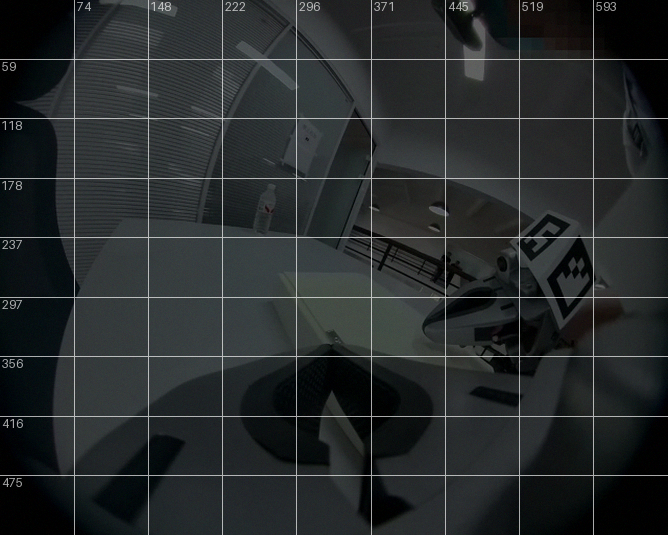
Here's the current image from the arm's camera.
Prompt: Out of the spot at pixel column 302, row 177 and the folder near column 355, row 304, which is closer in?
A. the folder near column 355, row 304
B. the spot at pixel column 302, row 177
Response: A

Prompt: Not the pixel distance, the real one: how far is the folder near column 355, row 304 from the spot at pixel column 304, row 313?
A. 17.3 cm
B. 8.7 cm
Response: B

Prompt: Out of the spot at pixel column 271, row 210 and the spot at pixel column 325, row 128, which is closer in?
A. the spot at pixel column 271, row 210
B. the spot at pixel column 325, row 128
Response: A

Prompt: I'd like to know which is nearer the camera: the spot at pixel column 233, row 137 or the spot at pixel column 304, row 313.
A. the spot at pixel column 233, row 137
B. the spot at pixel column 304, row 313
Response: B

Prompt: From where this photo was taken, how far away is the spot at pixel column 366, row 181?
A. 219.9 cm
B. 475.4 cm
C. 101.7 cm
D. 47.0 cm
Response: A

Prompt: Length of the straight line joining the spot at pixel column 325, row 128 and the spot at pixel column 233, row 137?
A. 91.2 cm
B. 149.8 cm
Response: A

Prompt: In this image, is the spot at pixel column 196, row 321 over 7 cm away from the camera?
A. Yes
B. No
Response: A

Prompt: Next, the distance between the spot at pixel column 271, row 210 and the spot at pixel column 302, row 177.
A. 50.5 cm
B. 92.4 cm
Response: B

